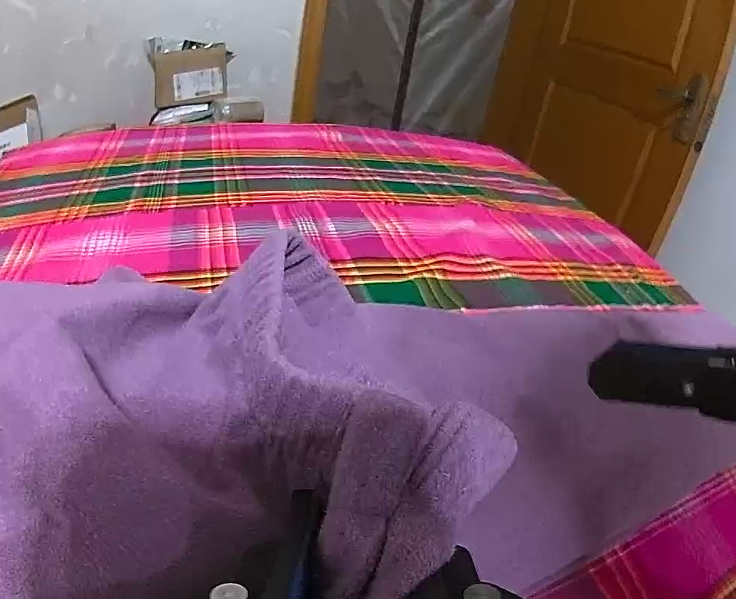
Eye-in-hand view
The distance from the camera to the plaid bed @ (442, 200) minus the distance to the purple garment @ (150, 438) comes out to 33.5 cm.
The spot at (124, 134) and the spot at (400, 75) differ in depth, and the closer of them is the spot at (124, 134).
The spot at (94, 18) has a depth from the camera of 99.4 cm.
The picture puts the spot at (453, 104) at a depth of 179.6 cm.
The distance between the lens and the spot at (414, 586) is 7.7 cm.
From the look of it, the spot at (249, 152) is 51.5 cm from the camera.
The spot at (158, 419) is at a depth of 13.2 cm.
